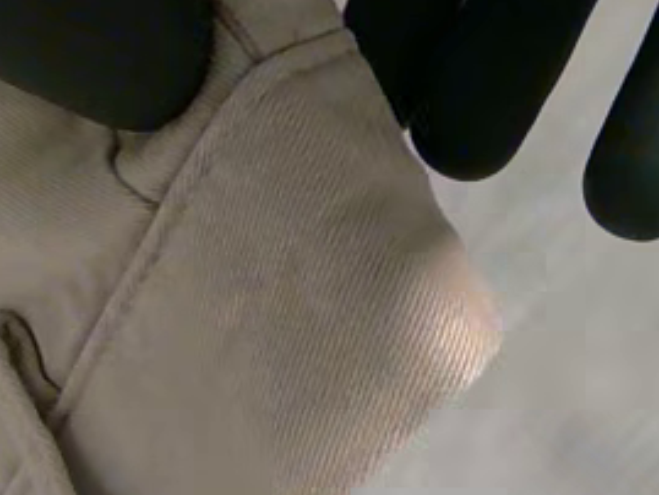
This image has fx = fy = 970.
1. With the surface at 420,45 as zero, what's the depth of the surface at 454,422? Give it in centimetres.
It's 43 centimeters deeper.
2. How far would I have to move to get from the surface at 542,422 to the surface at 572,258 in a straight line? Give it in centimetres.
It comes to 10 centimeters.
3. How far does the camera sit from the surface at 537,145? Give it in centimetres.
That's 56 centimeters.
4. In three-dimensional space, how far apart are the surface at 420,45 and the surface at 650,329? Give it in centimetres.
Estimated: 44 centimeters.
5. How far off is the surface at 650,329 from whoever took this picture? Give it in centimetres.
54 centimeters.
